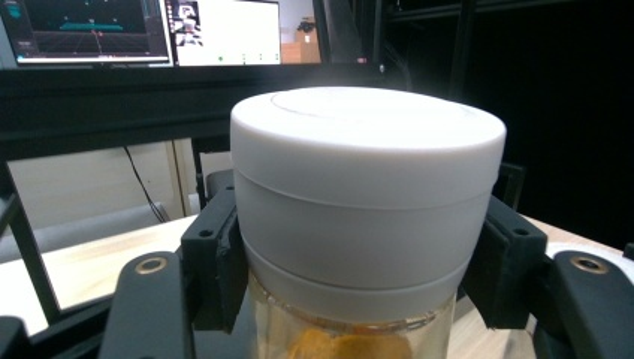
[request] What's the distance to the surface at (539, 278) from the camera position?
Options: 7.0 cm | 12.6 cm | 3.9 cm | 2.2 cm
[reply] 7.0 cm
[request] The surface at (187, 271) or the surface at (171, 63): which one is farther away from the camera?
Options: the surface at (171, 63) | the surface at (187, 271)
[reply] the surface at (171, 63)
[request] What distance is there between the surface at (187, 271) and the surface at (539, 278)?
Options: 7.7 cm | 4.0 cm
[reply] 7.7 cm
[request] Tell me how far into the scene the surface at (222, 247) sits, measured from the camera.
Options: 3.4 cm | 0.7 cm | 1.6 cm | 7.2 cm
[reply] 7.2 cm
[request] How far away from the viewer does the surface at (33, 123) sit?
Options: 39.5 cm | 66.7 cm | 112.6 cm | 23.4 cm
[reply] 23.4 cm
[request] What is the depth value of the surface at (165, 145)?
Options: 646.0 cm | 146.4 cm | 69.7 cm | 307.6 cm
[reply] 146.4 cm
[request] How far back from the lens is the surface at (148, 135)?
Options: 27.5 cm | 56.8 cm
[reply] 27.5 cm
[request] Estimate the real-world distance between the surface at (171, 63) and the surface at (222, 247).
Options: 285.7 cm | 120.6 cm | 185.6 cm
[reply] 185.6 cm
